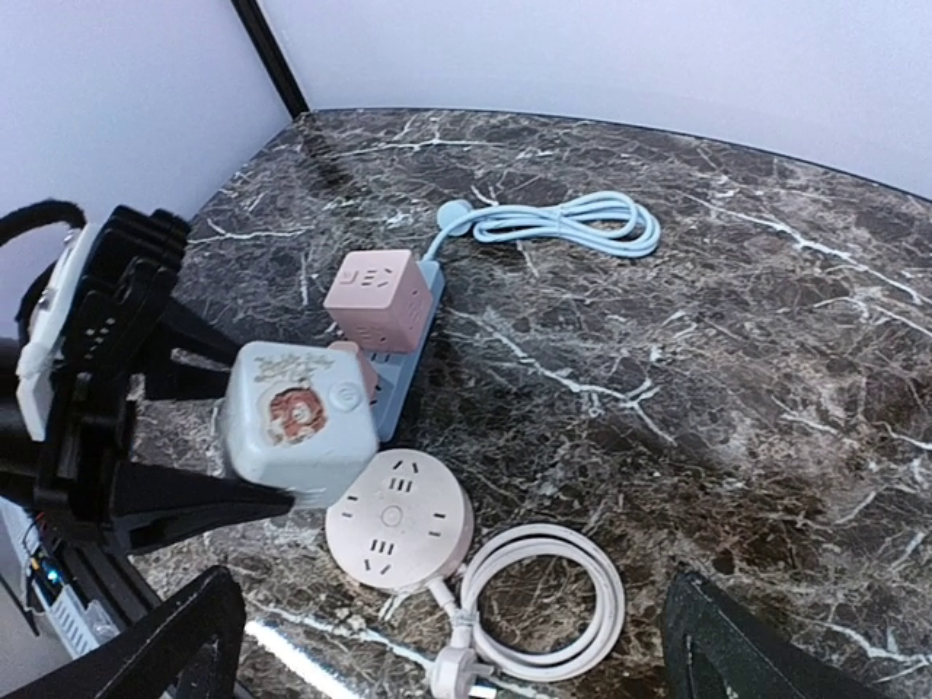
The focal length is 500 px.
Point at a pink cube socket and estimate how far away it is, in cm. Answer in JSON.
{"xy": [376, 299], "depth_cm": 36.1}
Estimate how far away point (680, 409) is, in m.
0.341
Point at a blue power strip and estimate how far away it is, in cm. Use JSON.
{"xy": [396, 370], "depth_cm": 39.4}
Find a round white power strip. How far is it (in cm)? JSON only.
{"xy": [399, 530], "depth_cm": 31.6}
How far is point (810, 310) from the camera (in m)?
0.353
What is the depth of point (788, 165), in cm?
45.6
